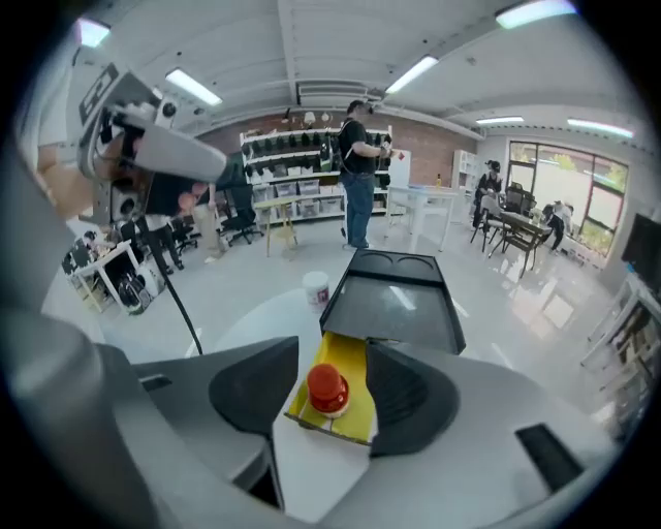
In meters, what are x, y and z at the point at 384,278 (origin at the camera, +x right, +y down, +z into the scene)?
(0.110, 0.039, 0.314)

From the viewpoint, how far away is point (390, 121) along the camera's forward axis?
2.941 m

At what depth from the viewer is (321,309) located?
32.2 centimetres

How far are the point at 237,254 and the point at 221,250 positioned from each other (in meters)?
0.367

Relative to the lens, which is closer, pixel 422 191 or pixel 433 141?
pixel 422 191

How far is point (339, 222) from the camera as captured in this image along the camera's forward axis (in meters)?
3.333

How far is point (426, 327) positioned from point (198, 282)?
2526mm

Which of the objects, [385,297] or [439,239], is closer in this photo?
[385,297]

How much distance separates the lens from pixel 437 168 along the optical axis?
3644mm

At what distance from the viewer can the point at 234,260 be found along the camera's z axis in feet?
7.173

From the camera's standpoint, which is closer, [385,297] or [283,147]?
[385,297]

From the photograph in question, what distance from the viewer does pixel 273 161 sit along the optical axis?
2.721m

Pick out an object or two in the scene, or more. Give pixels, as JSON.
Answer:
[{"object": "yellow tray", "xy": [357, 424]}, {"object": "small bottle", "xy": [328, 391]}]

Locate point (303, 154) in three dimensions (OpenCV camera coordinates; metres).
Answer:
(-0.564, -2.086, 2.715)

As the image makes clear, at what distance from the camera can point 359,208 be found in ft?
5.750

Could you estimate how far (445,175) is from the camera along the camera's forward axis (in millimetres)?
3756

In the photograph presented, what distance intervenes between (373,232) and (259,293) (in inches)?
80.52

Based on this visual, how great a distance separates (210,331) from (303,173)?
306.9cm
